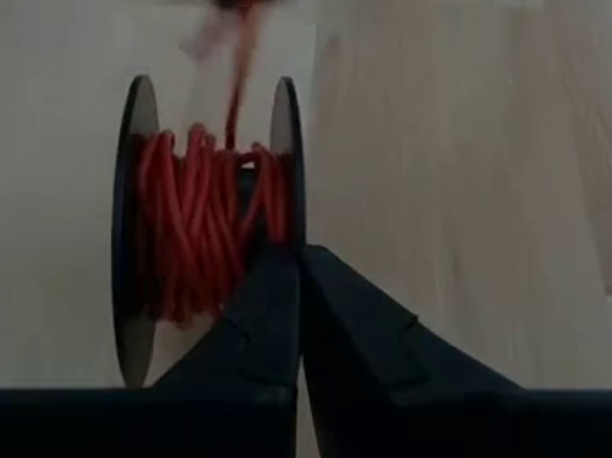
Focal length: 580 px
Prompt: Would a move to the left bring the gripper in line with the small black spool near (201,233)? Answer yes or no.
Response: yes

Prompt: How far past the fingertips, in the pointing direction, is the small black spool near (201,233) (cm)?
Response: 0.6

